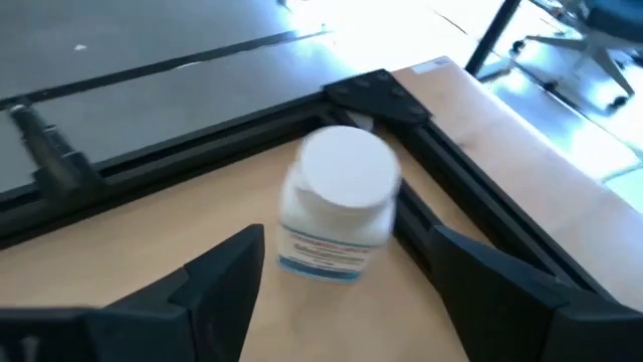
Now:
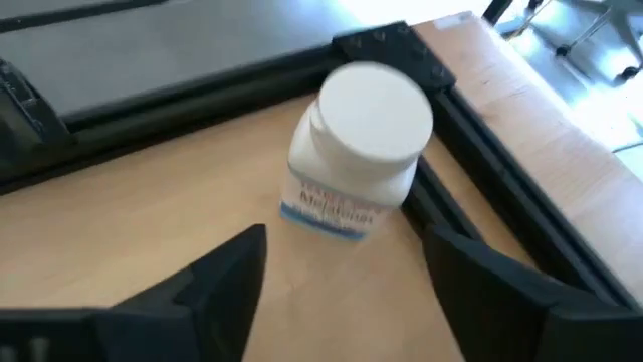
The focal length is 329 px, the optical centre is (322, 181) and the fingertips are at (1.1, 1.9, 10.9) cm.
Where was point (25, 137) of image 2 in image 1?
[65, 183]
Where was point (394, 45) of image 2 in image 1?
[376, 89]
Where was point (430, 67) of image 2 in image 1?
[407, 107]
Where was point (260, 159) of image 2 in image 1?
[259, 196]
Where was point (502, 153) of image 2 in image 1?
[479, 175]
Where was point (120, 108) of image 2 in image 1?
[140, 156]
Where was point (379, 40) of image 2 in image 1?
[363, 87]
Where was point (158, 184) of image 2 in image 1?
[170, 221]
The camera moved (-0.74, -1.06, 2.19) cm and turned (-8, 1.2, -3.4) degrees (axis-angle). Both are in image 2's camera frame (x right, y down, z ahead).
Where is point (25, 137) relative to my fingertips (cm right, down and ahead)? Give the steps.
Match in image 1: (65, 183)
Lens distortion: small
With the camera's turn undone = (65, 183) rotated by (8, -1.2, 3.4) degrees = (52, 120)
Disparity in x = 52 - 25 = 27 px
Pixels from centre = 52 - 322 = -270 px
Depth = (focal length · move right - pixels from centre · move ahead) / disparity = (329 · (-0.74) - (-270) · 2.19) / 27 = (-243.46 - (-591.3)) / 27 = 347.84 / 27 = 12.9 cm
Right of the camera ≈ -11.8 cm
Down from the camera ≈ -1.7 cm
From the fingertips = (right, down, depth) - fingertips = (-11.8, -1.7, 12.9) - (1.1, 1.9, 10.9) = (-12.9, -3.6, 2.0) cm
Is that point where the fingertips would close? no
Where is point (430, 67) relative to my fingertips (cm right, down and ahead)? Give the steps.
Match in image 1: (407, 107)
Lens distortion: small
With the camera's turn undone = (407, 107) rotated by (8, -1.2, 3.4) degrees = (409, 63)
Disparity in x = 409 - 430 = -21 px
Pixels from centre = 409 - 322 = 87 px
Depth = (focal length · move right - pixels from centre · move ahead) / disparity = (329 · (-0.74) - 87 · 2.19) / (-21) = (-243.46 - 190.53) / (-21) = -433.99 / (-21) = 20.7 cm
Right of the camera = (x - centre x) · depth / focal length = (430 - 322) · 20.7 / 329 = 6.8 cm
Down from the camera = (y - centre y) · depth / focal length = (67 - 181) · 20.7 / 329 = -7.2 cm
From the fingertips = (right, down, depth) - fingertips = (6.8, -7.2, 20.7) - (1.1, 1.9, 10.9) = (5.7, -9.1, 9.8) cm
Is that point where the fingertips would close? no
